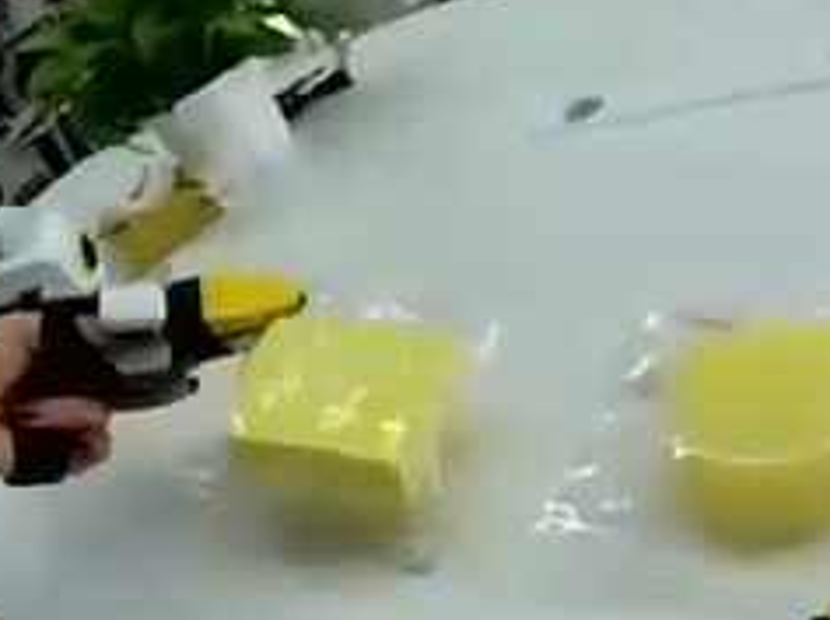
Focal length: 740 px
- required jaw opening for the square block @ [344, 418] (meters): 0.093
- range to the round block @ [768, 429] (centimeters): 21.9
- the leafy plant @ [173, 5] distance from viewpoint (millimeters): 737
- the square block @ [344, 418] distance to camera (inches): 12.0
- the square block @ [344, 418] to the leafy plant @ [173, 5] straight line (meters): 0.617
